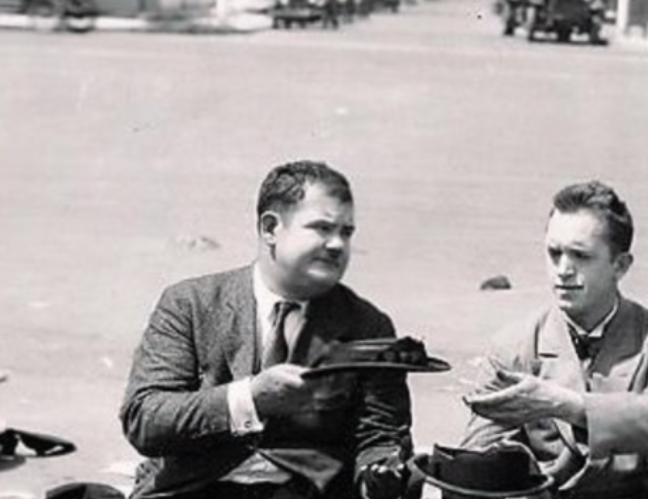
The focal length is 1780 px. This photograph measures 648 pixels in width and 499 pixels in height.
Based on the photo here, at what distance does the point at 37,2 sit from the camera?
157 ft

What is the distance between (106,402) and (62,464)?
3.44 ft

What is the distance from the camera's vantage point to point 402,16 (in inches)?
3037

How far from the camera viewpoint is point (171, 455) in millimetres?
4833

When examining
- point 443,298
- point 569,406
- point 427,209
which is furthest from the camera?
point 427,209

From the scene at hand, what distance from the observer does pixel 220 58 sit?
33.8 meters

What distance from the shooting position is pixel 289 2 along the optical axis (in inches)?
2211

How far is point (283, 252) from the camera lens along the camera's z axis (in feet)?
15.5

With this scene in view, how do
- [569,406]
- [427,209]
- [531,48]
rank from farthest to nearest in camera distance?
1. [531,48]
2. [427,209]
3. [569,406]

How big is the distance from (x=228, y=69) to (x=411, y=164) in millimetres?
13048

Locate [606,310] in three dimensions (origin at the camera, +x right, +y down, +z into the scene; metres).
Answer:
(0.77, 0.17, 4.86)

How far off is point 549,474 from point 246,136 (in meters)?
13.7

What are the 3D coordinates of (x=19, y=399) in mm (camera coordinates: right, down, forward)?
(-1350, 664, 7899)

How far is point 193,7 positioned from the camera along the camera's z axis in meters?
72.7

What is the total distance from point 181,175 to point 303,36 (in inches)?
1280

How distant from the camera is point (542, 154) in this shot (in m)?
18.3

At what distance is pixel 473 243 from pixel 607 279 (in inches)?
311

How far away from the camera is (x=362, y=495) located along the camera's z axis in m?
4.77

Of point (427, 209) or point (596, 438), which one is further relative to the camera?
point (427, 209)

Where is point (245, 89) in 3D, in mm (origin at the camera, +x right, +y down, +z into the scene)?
(-1087, -2212, 24929)

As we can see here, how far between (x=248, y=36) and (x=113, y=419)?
39777 mm

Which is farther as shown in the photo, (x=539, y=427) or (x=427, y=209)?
(x=427, y=209)

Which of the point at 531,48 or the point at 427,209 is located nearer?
the point at 427,209
